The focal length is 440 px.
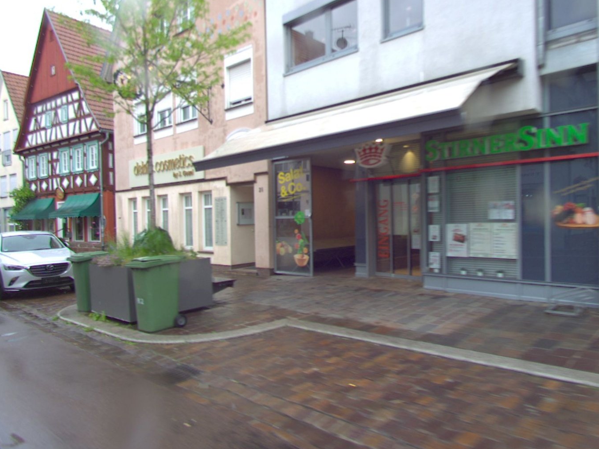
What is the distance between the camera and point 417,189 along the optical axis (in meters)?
9.60

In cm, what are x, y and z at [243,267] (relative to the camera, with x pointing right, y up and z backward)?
(-167, -126, -1344)

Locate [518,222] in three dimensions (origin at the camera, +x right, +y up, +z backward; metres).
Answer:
(3.67, 0.03, -7.17)

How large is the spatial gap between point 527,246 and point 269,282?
613cm

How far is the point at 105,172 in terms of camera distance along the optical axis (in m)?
21.7

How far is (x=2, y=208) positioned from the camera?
31.8 metres

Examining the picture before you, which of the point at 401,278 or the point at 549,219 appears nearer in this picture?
the point at 549,219

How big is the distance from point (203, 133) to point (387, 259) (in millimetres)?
6865

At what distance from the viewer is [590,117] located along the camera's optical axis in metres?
6.29

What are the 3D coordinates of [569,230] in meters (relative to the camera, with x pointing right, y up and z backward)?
(4.19, -0.08, -6.56)

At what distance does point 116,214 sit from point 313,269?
12785 mm

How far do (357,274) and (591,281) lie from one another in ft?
18.3

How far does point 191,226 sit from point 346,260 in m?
5.12

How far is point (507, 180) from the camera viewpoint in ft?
24.2

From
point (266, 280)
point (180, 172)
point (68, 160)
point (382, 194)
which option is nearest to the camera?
point (382, 194)

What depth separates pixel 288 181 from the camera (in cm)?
1159

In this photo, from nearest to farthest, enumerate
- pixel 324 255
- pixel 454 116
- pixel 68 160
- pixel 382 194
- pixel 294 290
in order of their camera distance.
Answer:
pixel 454 116, pixel 294 290, pixel 382 194, pixel 324 255, pixel 68 160

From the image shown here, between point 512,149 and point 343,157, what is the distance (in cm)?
517

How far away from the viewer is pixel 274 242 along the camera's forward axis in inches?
468

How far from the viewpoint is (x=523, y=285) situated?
23.0ft

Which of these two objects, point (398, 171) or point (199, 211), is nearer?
point (398, 171)

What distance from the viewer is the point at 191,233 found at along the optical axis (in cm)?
1440

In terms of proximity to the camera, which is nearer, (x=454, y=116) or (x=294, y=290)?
(x=454, y=116)
